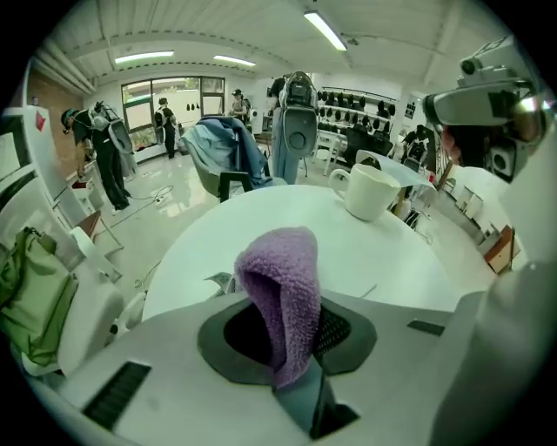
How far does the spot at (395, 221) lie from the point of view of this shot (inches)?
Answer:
10.1 in.
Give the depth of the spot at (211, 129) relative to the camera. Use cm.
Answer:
55.6 cm.
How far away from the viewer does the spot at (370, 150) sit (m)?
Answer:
2.005 m.
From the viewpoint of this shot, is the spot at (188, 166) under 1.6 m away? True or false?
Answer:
False.
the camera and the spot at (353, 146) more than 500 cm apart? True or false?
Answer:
False.
